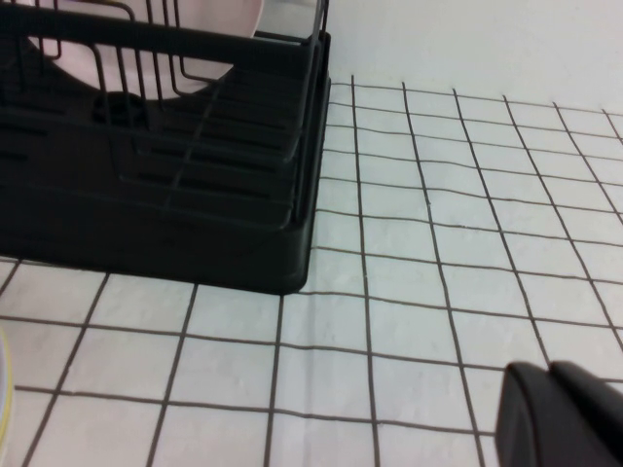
From where the picture was taken, the surface at (339,298) is about 362 mm away.
The depth of the surface at (249,58) is 299 mm.
The distance from the camera to the surface at (356,54) comes out to 586 mm.
